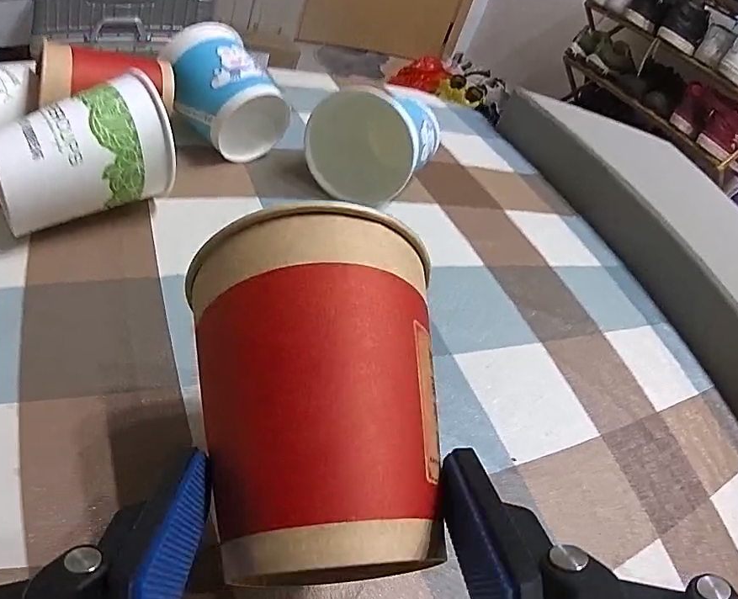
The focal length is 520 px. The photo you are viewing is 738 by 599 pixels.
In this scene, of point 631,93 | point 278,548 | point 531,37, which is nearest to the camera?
point 278,548

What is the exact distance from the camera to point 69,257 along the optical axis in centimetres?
21.3

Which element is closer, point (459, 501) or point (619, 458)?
point (459, 501)

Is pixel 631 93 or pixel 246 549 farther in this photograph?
pixel 631 93

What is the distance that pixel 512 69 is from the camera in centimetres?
203.9

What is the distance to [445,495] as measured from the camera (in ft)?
0.36

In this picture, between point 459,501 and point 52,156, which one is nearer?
point 459,501

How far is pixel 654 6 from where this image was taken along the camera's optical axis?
1090mm

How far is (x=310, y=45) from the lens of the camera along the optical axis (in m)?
1.98

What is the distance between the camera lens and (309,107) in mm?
413

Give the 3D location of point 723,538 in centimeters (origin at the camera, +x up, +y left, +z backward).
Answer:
(-12.8, -20.4, -21.8)

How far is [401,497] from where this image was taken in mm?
101

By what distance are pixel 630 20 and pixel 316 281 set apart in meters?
1.52

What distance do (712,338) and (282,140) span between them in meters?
0.35

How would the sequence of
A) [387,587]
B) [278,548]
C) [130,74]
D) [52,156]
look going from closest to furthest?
[278,548]
[387,587]
[52,156]
[130,74]

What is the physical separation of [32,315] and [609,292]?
0.36 meters

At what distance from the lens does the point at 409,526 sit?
3.90 inches

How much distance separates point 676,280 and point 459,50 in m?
2.23

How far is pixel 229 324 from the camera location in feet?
0.39

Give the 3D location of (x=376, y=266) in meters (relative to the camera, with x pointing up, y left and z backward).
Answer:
(0.008, -0.002, -0.124)

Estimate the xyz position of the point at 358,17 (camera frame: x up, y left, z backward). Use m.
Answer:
(1.195, 0.021, -1.961)

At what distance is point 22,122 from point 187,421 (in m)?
0.16

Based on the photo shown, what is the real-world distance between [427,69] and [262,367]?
6.365ft
